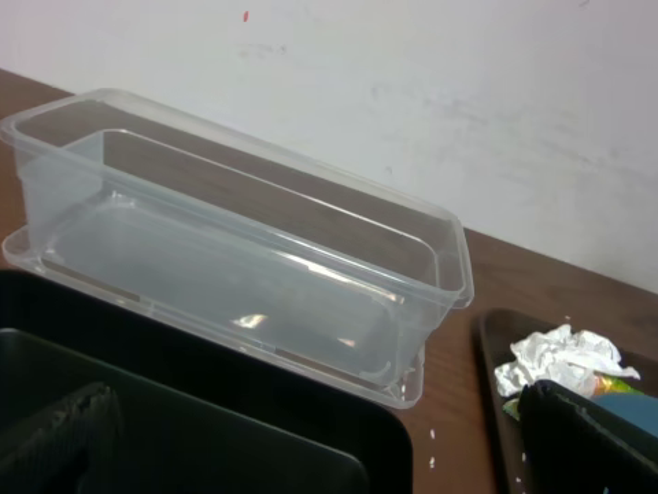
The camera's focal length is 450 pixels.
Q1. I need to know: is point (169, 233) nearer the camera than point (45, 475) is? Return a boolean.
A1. False

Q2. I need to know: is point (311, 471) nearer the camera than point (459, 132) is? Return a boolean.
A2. True

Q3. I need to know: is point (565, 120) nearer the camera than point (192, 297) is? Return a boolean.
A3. False

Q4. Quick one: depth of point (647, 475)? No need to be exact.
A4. Approximately 6 cm.

